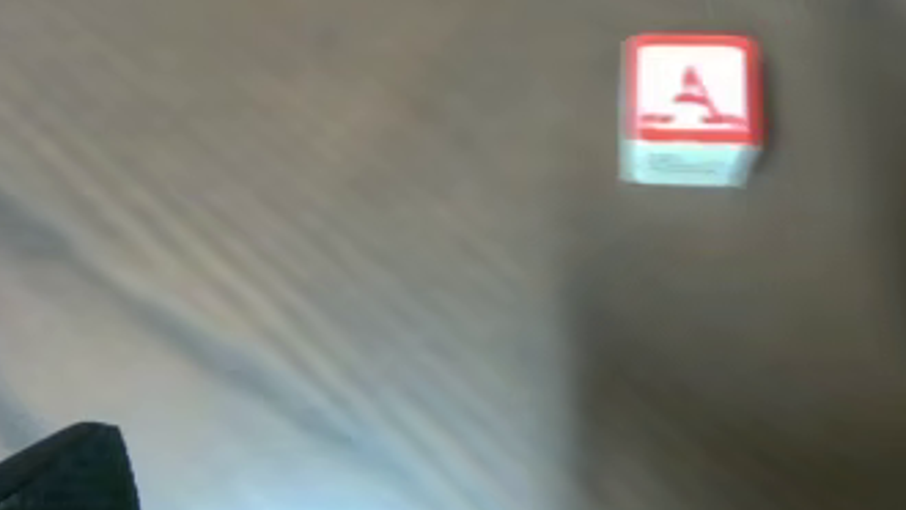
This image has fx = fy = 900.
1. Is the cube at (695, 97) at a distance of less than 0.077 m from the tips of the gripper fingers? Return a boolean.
False
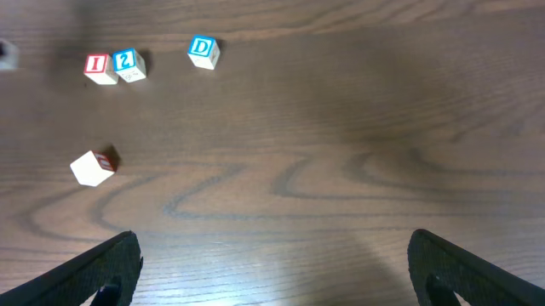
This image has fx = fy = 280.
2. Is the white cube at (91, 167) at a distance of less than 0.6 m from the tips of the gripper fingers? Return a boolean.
True
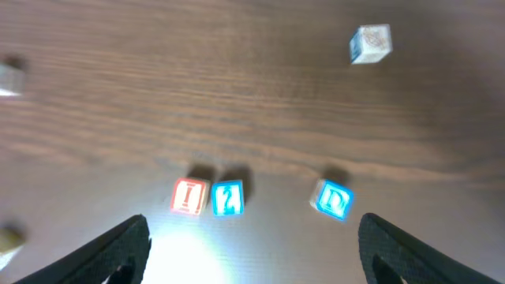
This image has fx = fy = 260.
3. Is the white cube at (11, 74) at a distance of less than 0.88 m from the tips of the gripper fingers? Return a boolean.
True
